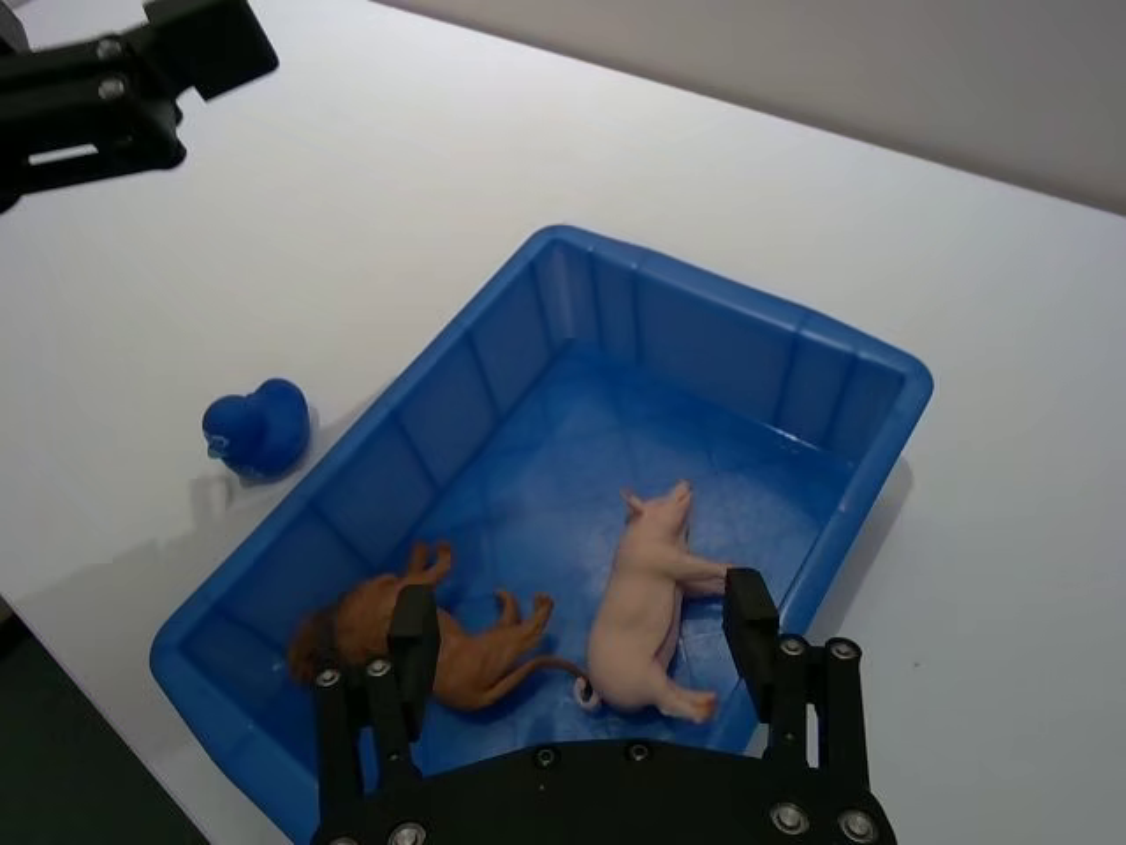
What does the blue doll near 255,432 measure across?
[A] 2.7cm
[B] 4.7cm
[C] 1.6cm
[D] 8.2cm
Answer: [B]
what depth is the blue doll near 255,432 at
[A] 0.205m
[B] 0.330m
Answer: [B]
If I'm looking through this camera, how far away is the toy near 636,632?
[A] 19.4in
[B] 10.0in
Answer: [B]
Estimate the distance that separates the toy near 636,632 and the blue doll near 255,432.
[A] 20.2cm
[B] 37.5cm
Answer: [A]
